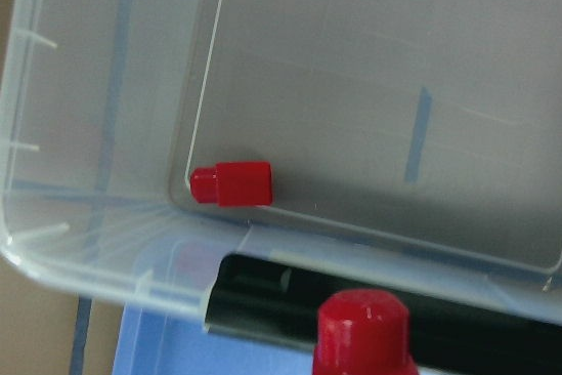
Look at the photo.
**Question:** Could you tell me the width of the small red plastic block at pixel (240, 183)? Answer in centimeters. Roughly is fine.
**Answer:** about 3 centimeters

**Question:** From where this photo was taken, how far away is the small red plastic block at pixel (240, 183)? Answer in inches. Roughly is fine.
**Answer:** about 13 inches

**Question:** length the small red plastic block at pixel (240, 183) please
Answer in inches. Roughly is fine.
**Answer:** about 2 inches

